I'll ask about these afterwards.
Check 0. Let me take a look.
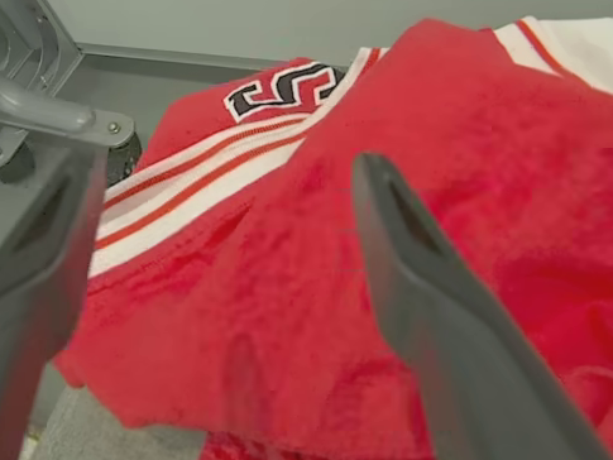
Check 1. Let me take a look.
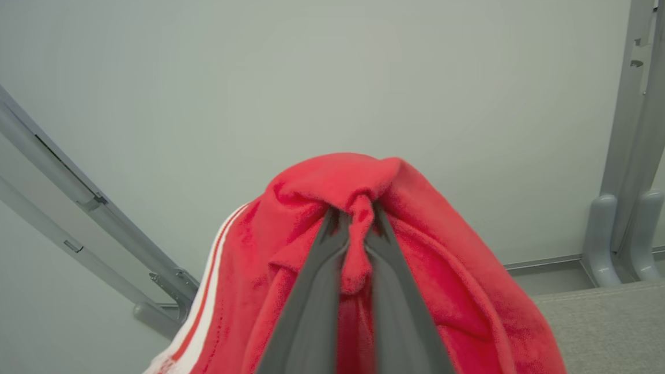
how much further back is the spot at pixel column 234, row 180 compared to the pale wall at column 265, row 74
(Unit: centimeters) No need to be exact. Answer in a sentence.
The extra depth of the spot at pixel column 234, row 180 over the pale wall at column 265, row 74 is 14 cm.
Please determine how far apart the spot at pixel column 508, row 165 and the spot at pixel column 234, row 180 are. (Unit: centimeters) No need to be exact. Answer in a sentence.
The distance of the spot at pixel column 508, row 165 from the spot at pixel column 234, row 180 is about 49 cm.
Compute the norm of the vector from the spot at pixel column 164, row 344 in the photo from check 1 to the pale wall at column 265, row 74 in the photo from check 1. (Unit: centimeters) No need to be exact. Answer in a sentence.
A string stretched from the spot at pixel column 164, row 344 in the photo from check 1 to the pale wall at column 265, row 74 in the photo from check 1 would measure 71 cm.
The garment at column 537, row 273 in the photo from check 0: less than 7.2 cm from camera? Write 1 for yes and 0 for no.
0
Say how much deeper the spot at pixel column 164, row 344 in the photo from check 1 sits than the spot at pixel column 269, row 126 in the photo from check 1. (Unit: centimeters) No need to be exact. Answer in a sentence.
The depth of the spot at pixel column 164, row 344 in the photo from check 1 exceeds that of the spot at pixel column 269, row 126 in the photo from check 1 by 24 cm.
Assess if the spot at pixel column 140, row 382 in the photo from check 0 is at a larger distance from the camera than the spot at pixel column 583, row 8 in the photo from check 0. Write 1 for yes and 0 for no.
0
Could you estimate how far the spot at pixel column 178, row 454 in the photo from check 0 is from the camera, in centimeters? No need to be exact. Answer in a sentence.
The camera sees the spot at pixel column 178, row 454 in the photo from check 0 at a depth of 21 cm.
